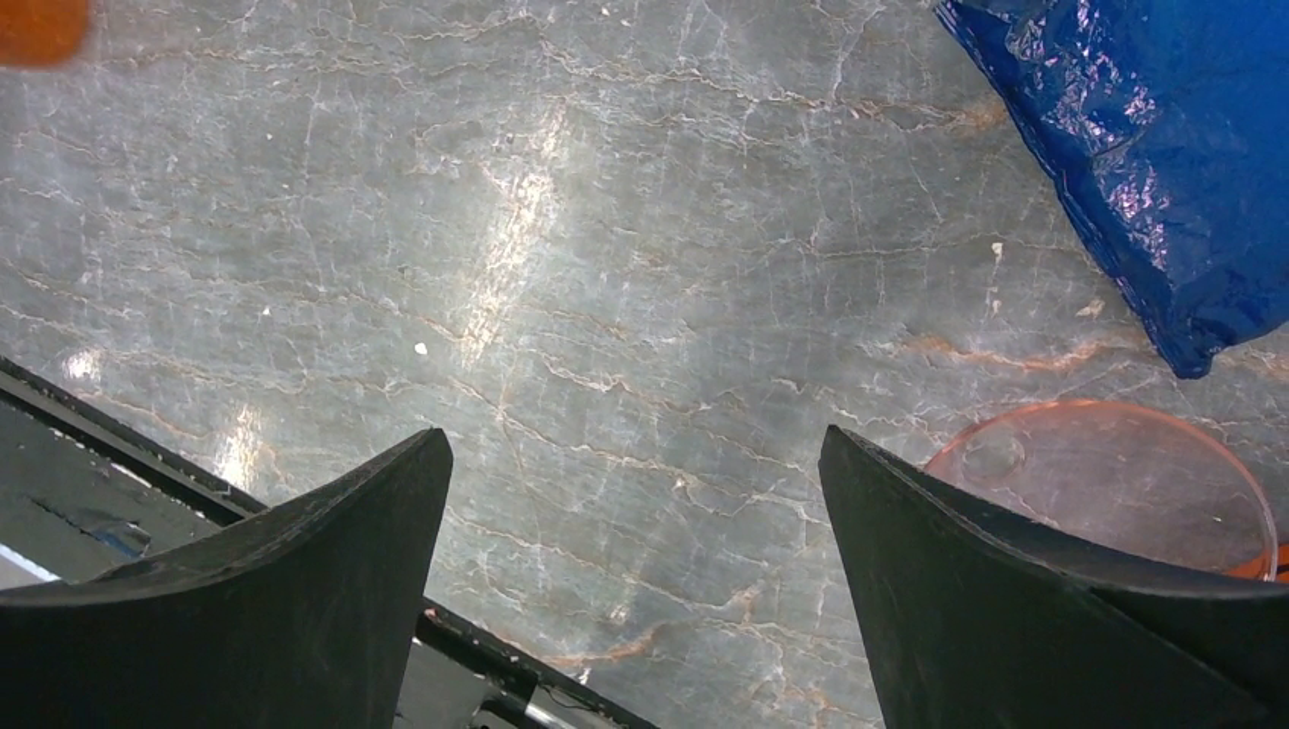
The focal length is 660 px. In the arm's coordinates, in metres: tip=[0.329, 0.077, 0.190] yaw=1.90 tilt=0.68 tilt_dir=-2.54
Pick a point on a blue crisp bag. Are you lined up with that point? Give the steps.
Blue crisp bag: at (1139, 82)
Spot straight below the gripper: (714, 317)
Offset right in the image ≈ 0.149 m
Offset up in the image ≈ 0.093 m
Image right, in the arm's axes = (cos(yaw), sin(yaw)) = (cos(1.90), sin(1.90)) = (-0.323, 0.946)
Image up, in the arm's axes = (-sin(yaw), cos(yaw)) = (-0.946, -0.323)
Move = offset right · image right + offset up · image up = 0.149 · (-0.323, 0.946) + 0.093 · (-0.946, -0.323) = (-0.136, 0.111) m
Target = tip + move = (0.329, 0.077) + (-0.136, 0.111) = (0.193, 0.188) m
Length of the move = √((-0.136)² + 0.111²) = 0.176 m
Lined up (within 0.02 m)? 0.176 ≥ 0.02, so no
